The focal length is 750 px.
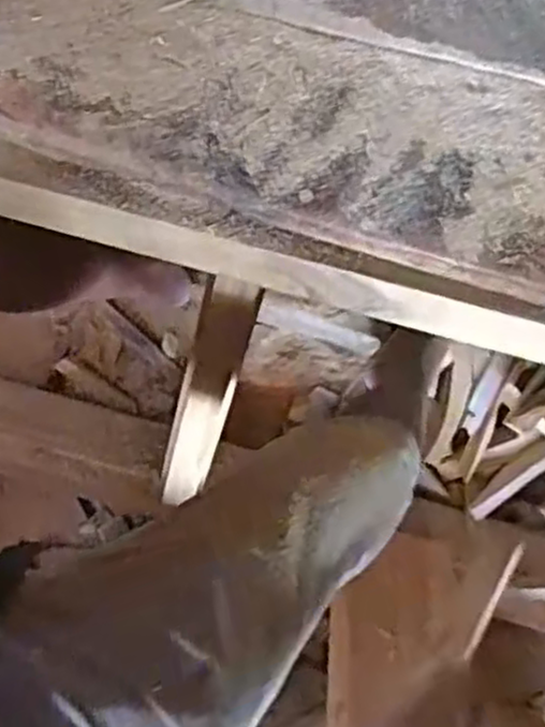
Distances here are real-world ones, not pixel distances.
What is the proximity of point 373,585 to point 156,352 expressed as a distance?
433 mm

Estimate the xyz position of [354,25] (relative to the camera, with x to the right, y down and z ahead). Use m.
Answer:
(0.051, -0.206, 0.427)

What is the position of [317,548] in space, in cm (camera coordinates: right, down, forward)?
(3.0, 12.1, 58.9)

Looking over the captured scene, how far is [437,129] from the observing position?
425 mm

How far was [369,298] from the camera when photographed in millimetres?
661

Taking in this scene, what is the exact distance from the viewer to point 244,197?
411mm

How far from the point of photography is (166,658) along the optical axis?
532 millimetres

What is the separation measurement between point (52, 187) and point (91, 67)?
0.778ft

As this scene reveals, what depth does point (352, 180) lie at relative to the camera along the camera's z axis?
41.5 cm

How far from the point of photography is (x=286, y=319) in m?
1.157

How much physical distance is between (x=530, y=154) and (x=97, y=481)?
0.790 meters

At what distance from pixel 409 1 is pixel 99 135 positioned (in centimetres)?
20.8

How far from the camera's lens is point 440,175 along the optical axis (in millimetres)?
421

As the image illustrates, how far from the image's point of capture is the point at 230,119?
41.3 centimetres

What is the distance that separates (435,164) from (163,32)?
0.584 feet

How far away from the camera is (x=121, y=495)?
1.068m

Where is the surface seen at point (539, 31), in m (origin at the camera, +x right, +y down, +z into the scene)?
(0.164, -0.204, 0.437)
